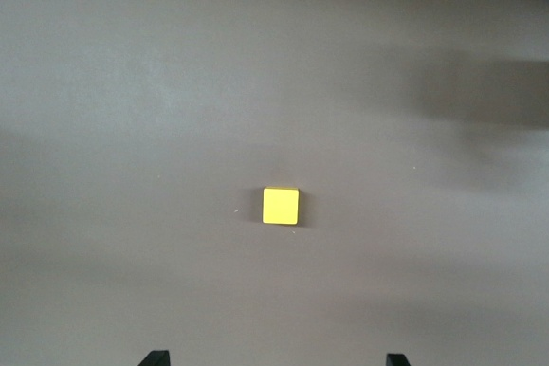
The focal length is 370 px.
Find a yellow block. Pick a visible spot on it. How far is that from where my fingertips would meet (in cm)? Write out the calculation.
Where the fingertips would meet: at (281, 362), depth ≈ 16.4 cm
Yellow block: at (281, 201), depth ≈ 52.5 cm
Ahead = object depth - fingertip depth = 52.5 - 16.4 = 36.1 cm
Right of the fingertips ≈ -2.4 cm
Down from the fingertips ≈ -9.9 cm
Straight-line distance = sqrt(ahead^2 + right^2 + down^2) = sqrt(36.1^2 + (-2.4)^2 + (-9.9)^2) = 37.5 cm
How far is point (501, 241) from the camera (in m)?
0.586
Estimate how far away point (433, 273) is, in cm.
59.6
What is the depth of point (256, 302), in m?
0.607
